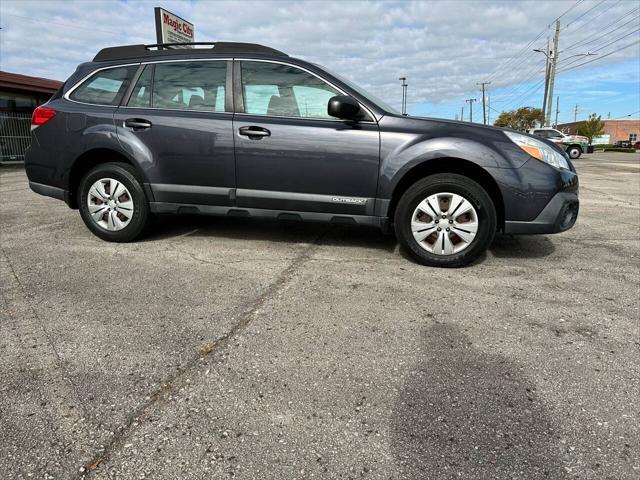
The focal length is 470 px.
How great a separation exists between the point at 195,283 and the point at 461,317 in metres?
1.98

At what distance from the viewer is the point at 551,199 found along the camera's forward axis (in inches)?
153

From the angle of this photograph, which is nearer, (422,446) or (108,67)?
(422,446)

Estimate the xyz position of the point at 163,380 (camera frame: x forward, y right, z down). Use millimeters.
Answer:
(2275, -761, 683)

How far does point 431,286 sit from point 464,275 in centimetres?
44

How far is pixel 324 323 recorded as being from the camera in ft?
9.64

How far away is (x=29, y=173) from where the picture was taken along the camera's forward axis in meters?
4.92

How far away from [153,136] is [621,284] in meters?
4.25

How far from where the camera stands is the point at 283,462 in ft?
5.79

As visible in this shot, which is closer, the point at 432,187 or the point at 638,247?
the point at 432,187

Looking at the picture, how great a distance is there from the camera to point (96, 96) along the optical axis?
15.2ft

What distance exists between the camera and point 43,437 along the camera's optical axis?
186cm

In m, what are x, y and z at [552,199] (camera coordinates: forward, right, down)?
(3.90, 1.94, -0.34)

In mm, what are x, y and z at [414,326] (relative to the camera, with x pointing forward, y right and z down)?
(2912, 588, 538)

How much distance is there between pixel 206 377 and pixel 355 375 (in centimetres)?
74

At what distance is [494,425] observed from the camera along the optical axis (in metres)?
1.99

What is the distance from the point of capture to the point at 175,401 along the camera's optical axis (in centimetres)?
211

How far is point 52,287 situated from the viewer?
11.5 ft

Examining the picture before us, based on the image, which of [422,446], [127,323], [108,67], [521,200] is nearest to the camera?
[422,446]

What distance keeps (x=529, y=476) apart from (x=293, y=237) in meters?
3.65

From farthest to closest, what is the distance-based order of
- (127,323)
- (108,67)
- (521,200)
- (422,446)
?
(108,67)
(521,200)
(127,323)
(422,446)

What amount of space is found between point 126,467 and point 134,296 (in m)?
1.79

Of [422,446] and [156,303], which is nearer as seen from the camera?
[422,446]
